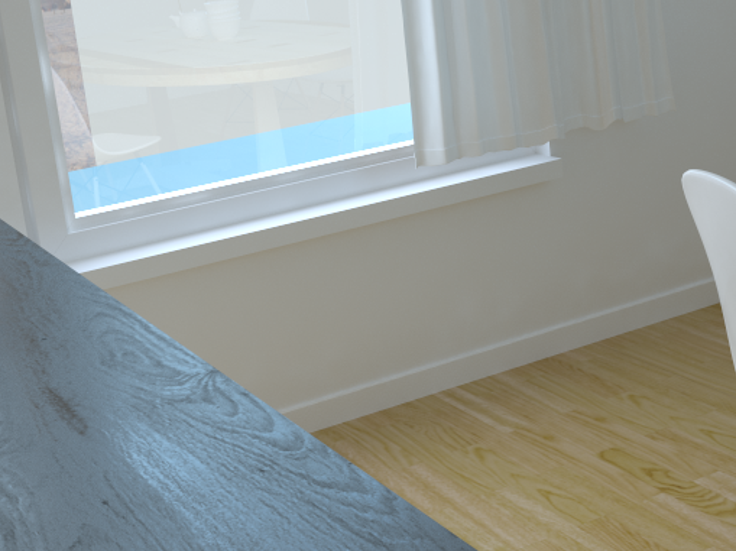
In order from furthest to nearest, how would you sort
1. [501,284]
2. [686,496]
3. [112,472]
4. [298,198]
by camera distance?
[501,284], [298,198], [686,496], [112,472]

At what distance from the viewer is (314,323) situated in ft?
10.2

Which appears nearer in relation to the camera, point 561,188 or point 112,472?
point 112,472

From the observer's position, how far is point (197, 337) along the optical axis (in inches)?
117

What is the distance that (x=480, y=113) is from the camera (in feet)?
10.1

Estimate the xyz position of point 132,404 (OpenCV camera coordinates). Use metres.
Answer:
(-0.16, 0.09, 0.89)

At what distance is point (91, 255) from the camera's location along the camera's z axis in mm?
2869

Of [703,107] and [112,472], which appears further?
[703,107]

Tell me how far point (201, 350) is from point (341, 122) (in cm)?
66

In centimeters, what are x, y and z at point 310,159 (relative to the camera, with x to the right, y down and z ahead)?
(-14, -28, 313)

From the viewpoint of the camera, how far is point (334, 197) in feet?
10.3

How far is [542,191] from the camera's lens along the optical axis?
339 centimetres

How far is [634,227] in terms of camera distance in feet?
11.7

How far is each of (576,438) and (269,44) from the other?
117 cm

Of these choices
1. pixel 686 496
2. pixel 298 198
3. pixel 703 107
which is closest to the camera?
pixel 686 496

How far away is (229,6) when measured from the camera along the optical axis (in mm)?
2942

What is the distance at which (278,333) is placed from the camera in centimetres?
308

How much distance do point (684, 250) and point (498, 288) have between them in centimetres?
64

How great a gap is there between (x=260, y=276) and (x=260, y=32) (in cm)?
58

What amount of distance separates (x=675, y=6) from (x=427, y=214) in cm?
93

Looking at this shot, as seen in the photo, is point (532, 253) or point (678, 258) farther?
point (678, 258)

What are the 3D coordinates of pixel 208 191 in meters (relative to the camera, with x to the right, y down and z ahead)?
(-0.37, -0.20, 3.00)

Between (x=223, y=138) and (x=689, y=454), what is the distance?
127 cm
